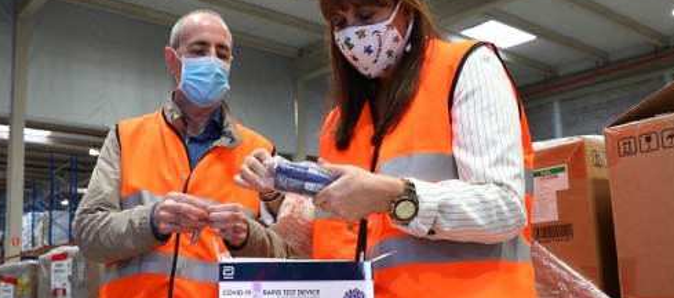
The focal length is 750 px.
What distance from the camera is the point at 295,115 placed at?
12.4 metres

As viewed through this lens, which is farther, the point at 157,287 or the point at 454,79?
the point at 157,287

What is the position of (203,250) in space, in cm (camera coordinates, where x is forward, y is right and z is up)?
(239, -43, -32)

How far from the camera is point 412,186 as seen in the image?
1288 mm

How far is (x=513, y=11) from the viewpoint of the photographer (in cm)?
1123

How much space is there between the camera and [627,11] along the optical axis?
37.8ft

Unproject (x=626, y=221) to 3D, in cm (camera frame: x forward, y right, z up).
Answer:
(215, 80, -20)

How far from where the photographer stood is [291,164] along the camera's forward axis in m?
1.29

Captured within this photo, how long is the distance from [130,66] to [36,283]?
18.5 ft

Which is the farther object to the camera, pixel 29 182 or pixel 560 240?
pixel 29 182

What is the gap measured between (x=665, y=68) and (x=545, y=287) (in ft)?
38.4

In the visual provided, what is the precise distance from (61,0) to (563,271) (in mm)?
9175

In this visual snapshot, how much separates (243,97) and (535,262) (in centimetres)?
963

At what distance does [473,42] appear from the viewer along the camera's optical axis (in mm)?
1500

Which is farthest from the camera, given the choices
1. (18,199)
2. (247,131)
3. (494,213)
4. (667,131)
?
(18,199)

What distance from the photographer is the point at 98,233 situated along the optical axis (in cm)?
224

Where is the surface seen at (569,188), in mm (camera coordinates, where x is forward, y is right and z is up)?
(2416, 728, -122)

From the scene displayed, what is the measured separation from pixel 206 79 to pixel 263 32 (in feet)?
29.9

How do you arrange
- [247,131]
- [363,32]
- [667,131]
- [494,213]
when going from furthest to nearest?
[247,131]
[667,131]
[363,32]
[494,213]

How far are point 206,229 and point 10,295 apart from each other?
3785 millimetres

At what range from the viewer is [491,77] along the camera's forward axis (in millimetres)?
1422

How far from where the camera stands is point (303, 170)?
50.4 inches

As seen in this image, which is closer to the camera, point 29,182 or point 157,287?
point 157,287
